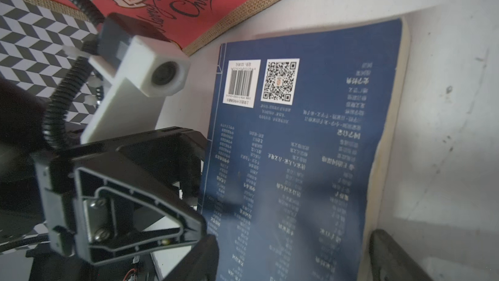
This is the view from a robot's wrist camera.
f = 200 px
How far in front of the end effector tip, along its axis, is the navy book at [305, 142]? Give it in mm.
30
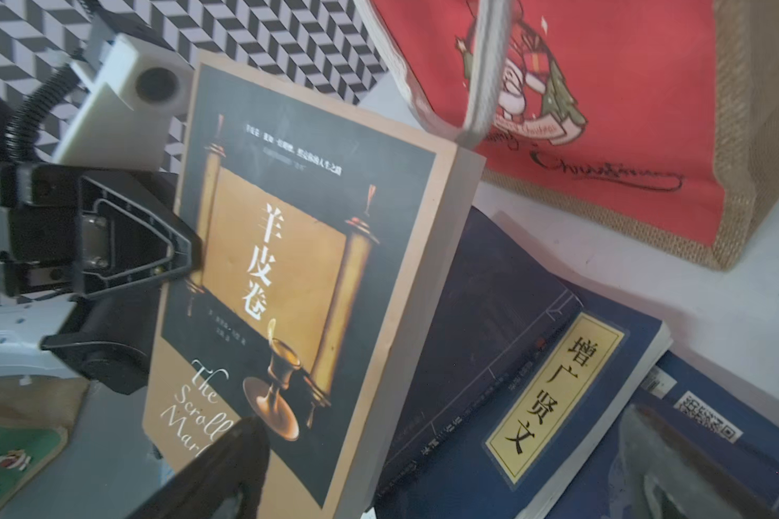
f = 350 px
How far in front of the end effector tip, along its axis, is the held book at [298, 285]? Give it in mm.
62
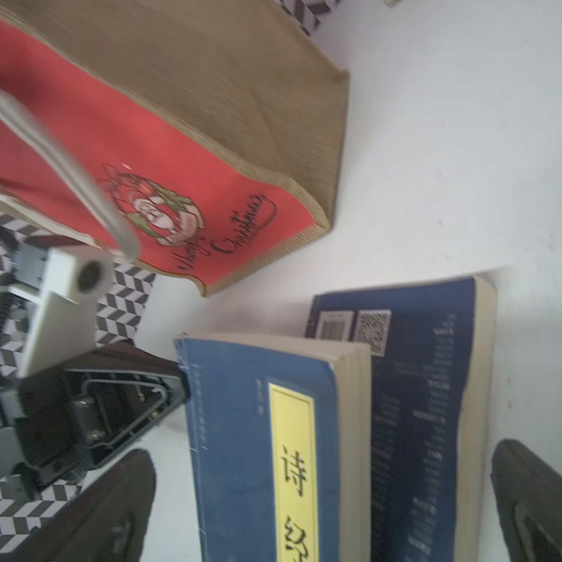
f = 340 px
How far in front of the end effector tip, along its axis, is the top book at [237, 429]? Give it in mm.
44
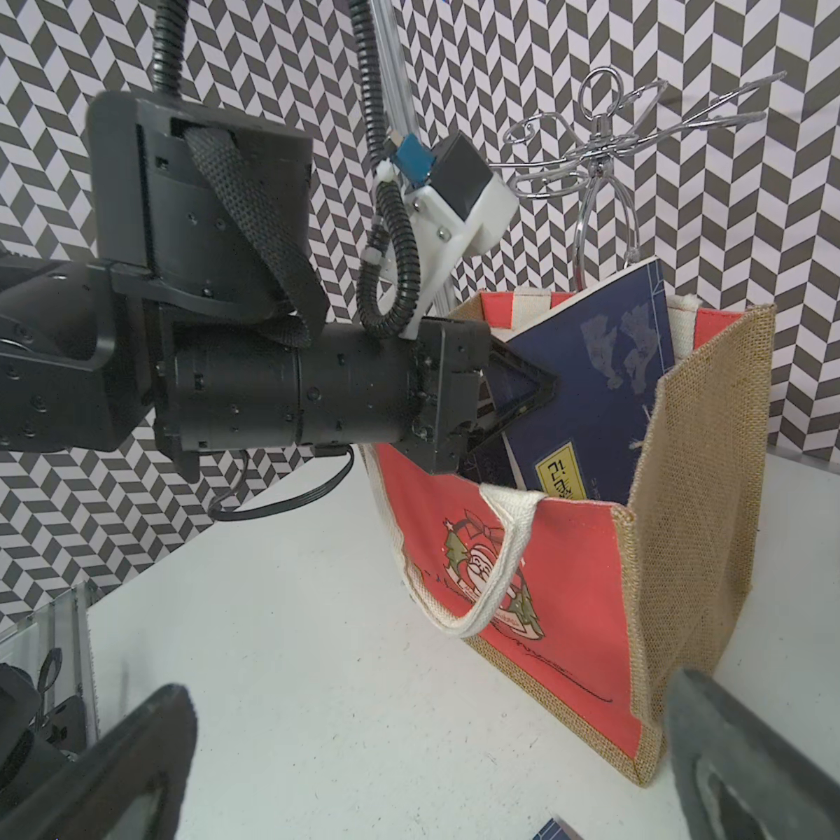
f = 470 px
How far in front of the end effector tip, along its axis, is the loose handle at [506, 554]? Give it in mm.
115
